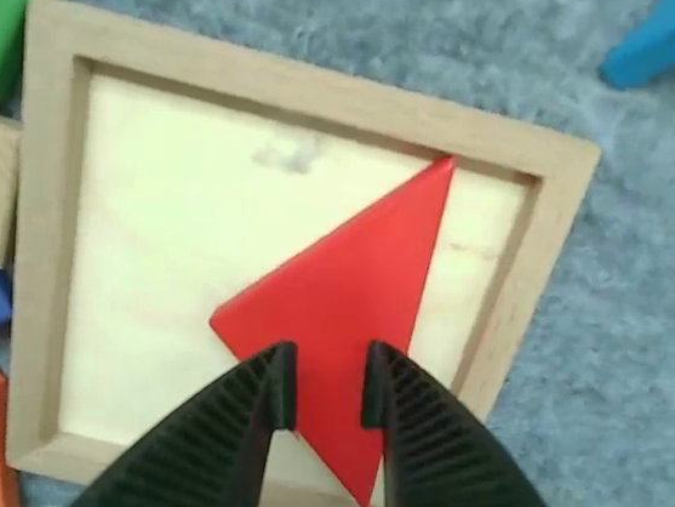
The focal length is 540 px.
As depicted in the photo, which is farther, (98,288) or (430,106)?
(98,288)

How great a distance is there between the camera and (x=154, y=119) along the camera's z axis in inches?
4.82

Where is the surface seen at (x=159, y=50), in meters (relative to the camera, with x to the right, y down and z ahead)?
(-0.036, -0.041, 0.111)

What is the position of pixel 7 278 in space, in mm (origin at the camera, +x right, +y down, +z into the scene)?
(-82, 6, 136)

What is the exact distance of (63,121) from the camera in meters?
0.117

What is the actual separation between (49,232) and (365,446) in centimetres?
9.3

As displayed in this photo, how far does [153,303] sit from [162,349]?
0.043 feet

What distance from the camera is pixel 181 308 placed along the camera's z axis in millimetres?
137

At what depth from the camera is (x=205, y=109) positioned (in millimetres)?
121

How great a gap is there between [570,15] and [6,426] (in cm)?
17.1

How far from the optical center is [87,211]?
0.426ft

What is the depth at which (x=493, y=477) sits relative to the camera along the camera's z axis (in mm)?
85

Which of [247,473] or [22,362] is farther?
[22,362]

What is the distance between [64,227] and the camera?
127 mm

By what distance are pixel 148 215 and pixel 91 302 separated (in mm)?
29

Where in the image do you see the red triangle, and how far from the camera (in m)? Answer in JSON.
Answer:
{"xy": [355, 294], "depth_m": 0.127}

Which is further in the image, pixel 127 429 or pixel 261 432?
pixel 127 429

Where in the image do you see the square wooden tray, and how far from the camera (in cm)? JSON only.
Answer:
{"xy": [41, 208], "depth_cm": 12.4}

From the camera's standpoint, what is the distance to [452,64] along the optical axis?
0.385ft
